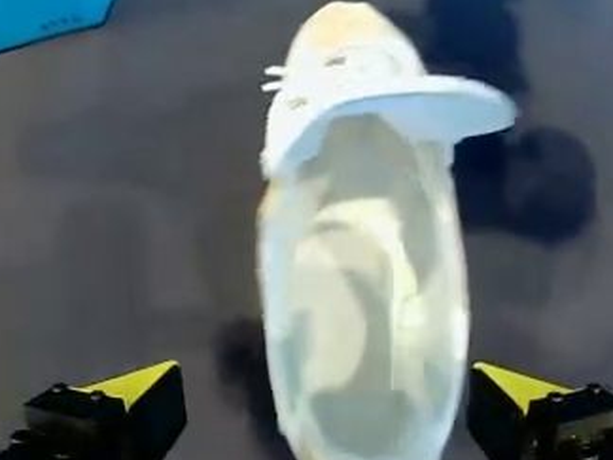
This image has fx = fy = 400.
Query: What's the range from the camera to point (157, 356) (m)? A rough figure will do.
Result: 0.24 meters.
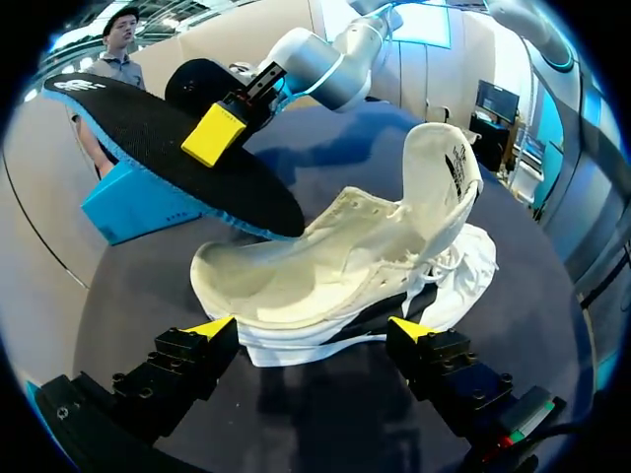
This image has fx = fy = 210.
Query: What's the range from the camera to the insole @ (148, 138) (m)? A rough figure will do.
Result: 0.06 meters.
